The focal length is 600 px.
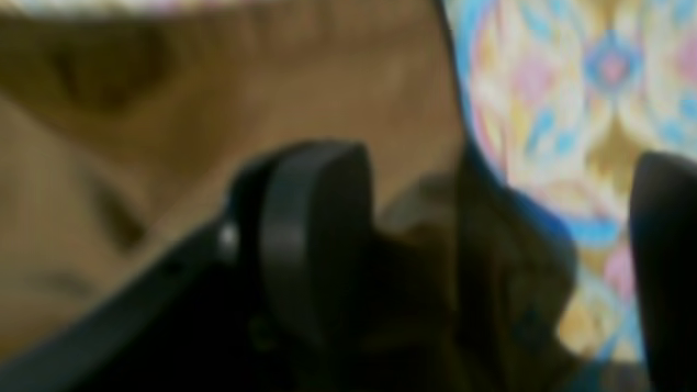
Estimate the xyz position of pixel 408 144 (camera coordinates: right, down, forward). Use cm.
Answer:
(1.6, -1.3, 15.7)

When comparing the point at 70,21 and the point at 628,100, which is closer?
the point at 628,100

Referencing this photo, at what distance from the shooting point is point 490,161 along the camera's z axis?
0.501 ft

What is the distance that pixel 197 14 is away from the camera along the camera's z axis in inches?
7.42

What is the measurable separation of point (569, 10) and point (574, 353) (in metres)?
0.087

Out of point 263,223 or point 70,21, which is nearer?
point 263,223

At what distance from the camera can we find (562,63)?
14.6 cm

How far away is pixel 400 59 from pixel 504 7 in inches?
1.23

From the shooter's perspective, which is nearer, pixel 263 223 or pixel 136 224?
pixel 263 223

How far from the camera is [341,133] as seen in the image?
15.7 cm

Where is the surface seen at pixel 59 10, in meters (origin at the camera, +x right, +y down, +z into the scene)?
(-0.088, -0.058, 0.218)

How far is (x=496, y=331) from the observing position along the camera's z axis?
0.138 metres

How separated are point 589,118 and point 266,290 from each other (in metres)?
0.094

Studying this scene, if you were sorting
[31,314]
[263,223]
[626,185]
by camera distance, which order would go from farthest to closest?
1. [31,314]
2. [626,185]
3. [263,223]

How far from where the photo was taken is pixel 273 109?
165 millimetres

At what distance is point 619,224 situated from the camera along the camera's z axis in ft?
0.448

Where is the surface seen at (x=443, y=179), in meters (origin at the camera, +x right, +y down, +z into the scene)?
(0.024, -0.004, 0.151)

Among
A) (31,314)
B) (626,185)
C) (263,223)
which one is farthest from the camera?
(31,314)

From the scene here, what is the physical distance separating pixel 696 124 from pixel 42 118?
0.174m

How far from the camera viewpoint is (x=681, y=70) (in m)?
0.133

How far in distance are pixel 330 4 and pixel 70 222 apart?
9.3cm

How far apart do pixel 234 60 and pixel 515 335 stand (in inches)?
4.08

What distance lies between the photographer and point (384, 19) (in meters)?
0.170
